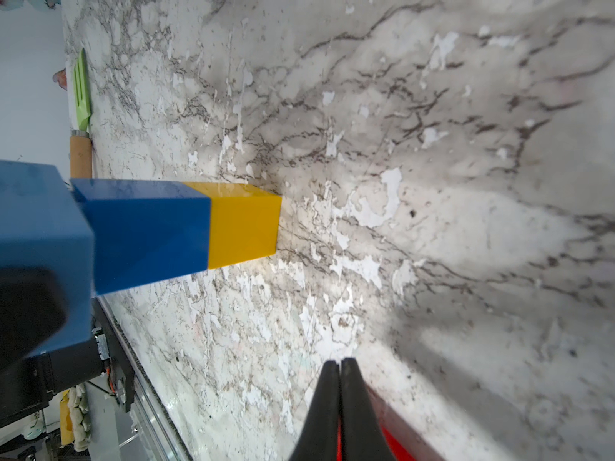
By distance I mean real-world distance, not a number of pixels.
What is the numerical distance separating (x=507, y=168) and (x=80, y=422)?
3.098 feet

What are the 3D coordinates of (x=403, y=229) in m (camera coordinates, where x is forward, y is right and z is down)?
(0.096, 0.037, 0.000)

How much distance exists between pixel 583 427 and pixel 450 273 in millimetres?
51

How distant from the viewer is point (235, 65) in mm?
158

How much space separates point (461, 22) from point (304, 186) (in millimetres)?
83

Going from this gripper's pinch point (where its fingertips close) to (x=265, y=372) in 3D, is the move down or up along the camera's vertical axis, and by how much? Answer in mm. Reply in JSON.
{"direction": "down", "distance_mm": 34}

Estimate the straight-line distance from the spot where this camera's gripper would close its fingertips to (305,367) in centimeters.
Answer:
5.3

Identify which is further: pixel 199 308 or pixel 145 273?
pixel 199 308

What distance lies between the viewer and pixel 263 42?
13.9cm

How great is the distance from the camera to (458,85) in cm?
7.9

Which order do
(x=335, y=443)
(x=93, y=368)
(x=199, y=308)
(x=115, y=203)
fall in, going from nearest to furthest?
1. (x=335, y=443)
2. (x=115, y=203)
3. (x=199, y=308)
4. (x=93, y=368)

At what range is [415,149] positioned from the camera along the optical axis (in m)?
0.090

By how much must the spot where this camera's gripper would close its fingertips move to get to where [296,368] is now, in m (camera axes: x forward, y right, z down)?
(0.053, -0.016, 0.022)

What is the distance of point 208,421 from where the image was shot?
0.776ft

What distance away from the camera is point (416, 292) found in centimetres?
9.5

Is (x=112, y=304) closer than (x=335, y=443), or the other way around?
(x=335, y=443)

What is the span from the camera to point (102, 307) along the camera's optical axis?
18.42 inches

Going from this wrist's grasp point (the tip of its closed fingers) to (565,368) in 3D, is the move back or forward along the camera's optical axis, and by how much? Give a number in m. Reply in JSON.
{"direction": "back", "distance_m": 0.028}

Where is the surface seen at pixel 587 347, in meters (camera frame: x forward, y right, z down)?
(0.063, 0.077, 0.030)

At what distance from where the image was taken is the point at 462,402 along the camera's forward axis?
8.7cm

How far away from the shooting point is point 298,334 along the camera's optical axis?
14.4 centimetres

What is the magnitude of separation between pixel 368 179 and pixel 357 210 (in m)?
0.013

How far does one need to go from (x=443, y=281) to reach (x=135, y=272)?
0.369ft

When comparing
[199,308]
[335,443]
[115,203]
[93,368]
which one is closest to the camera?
[335,443]

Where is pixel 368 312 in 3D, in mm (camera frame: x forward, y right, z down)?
(111, 27, 33)

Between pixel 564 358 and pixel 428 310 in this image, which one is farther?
pixel 428 310
